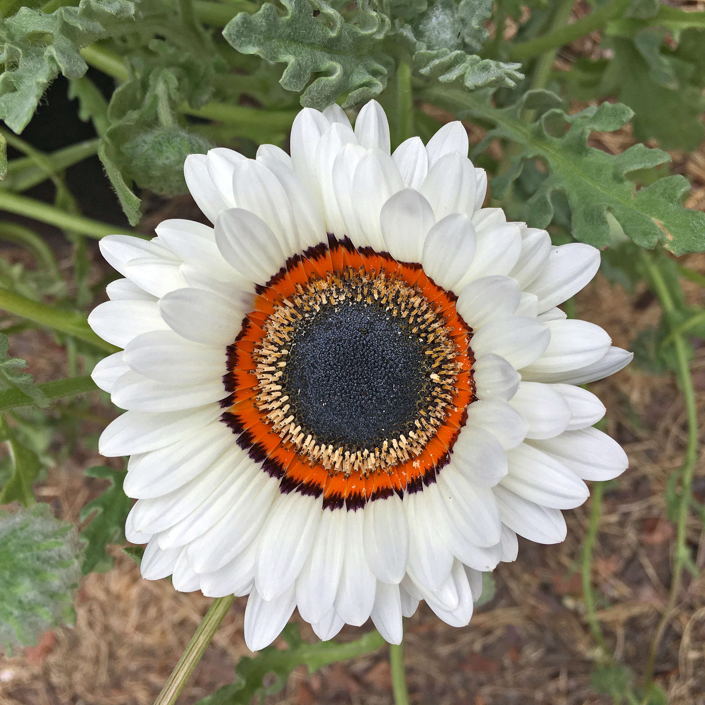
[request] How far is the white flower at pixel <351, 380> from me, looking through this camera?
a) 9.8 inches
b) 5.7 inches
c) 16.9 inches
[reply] b
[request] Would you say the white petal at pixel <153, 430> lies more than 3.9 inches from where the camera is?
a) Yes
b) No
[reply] a
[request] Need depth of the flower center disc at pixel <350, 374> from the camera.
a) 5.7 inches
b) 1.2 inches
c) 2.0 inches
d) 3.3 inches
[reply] a
